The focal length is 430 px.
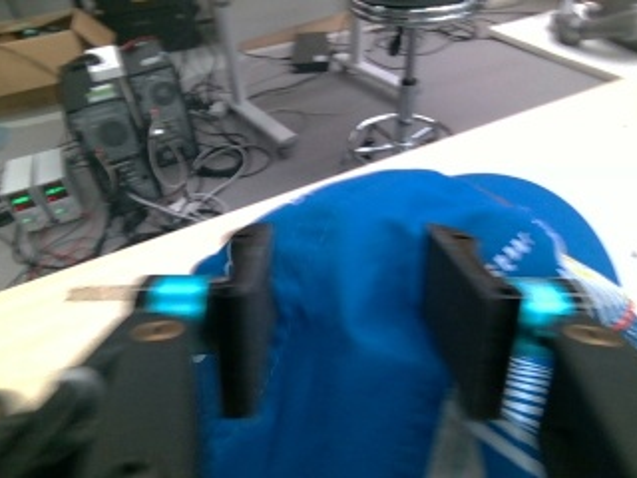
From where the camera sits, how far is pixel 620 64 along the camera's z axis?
5.903 ft

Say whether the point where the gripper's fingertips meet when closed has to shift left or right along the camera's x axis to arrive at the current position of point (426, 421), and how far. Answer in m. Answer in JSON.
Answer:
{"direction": "right", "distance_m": 0.018}

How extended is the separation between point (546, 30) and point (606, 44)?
0.989 feet

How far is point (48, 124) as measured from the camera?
1.853 meters

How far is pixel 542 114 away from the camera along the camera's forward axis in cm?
39.1

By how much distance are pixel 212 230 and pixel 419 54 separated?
6.791 ft

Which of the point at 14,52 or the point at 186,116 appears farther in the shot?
the point at 14,52

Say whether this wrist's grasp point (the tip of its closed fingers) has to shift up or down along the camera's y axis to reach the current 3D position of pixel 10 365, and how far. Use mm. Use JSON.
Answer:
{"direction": "down", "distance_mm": 64}

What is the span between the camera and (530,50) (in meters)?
2.035

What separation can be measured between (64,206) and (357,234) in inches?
56.06

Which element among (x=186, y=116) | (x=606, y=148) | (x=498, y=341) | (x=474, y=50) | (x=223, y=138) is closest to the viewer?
(x=498, y=341)

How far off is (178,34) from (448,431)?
265.8 cm

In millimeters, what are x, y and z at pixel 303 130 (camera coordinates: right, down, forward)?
(-58, -409, 1630)

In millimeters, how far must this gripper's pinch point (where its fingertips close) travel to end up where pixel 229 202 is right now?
1267

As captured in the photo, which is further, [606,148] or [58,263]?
[58,263]

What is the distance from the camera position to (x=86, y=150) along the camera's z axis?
3.884 feet

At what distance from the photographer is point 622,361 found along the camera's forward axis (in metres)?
0.063

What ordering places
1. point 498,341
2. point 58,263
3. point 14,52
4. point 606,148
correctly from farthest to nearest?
1. point 14,52
2. point 58,263
3. point 606,148
4. point 498,341

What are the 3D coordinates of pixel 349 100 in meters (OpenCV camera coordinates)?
(0.125, -0.570, 1.785)

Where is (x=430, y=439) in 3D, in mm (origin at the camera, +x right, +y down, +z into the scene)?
(26, 46, 100)

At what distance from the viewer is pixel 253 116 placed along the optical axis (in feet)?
5.203

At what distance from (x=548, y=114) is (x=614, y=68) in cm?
181.5

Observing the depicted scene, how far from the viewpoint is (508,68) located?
1.909 meters

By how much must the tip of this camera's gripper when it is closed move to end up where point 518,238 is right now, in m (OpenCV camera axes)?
(0.040, -0.008, -0.013)

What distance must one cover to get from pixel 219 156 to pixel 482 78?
1173 millimetres

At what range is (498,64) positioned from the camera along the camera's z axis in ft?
6.402

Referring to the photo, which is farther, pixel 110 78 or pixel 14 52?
pixel 14 52
